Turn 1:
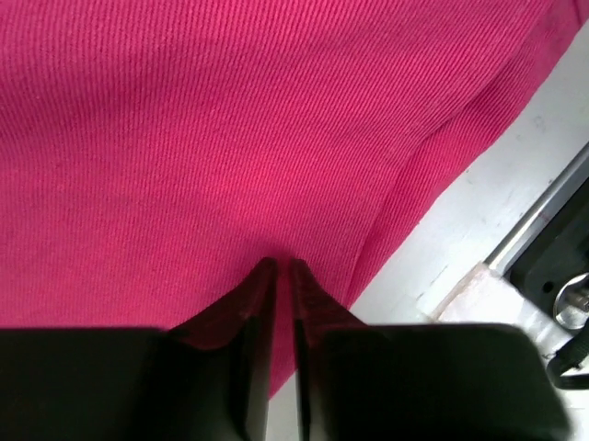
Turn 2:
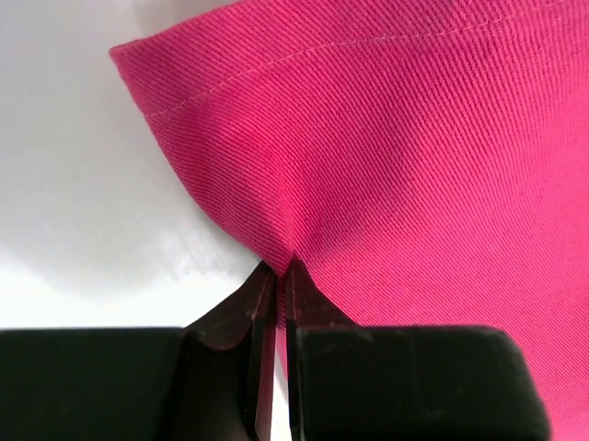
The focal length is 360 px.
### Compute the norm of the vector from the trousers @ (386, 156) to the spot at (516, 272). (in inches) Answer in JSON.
{"result_in": 3.9}

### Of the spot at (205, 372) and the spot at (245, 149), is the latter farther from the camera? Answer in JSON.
{"result": true}

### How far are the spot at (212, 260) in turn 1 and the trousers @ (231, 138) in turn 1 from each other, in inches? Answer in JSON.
{"result_in": 1.9}

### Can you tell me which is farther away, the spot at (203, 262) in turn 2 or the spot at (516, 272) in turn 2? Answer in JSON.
{"result": "spot at (516, 272) in turn 2"}

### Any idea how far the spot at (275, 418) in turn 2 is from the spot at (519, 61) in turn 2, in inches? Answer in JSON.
{"result_in": 7.8}

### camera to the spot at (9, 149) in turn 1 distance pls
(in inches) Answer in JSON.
{"result_in": 4.7}

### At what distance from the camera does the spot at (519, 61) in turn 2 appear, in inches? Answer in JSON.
{"result_in": 5.1}

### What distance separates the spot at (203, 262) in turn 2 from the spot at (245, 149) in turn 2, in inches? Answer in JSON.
{"result_in": 1.9}

